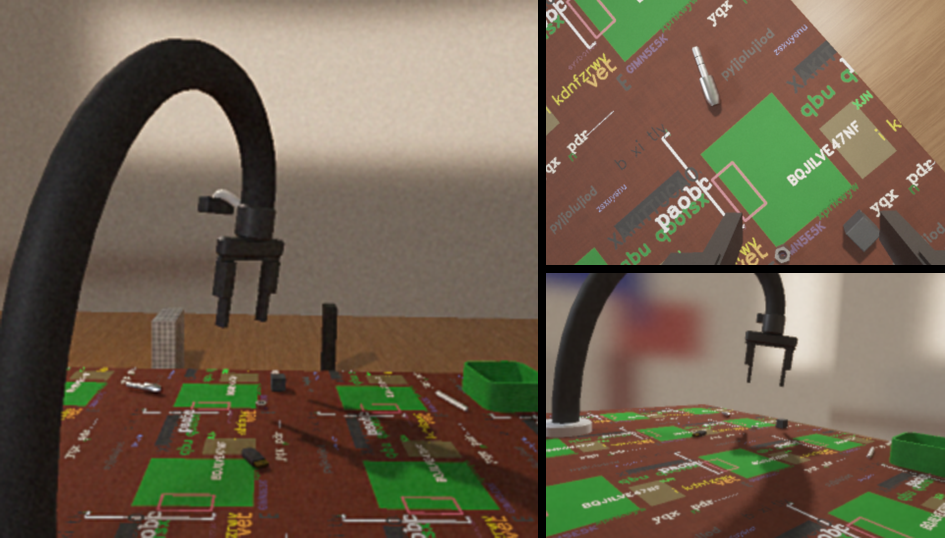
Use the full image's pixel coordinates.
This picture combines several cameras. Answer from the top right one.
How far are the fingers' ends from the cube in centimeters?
9.4 centimetres.
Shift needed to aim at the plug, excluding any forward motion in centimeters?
The offset is 8.5 centimetres to the left and 8.5 centimetres up.
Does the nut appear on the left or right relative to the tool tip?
The answer is left.
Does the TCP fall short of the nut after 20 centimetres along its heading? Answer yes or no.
No.
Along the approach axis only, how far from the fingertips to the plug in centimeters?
I'd say 10.2 centimetres.
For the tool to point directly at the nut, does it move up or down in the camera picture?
Go down.
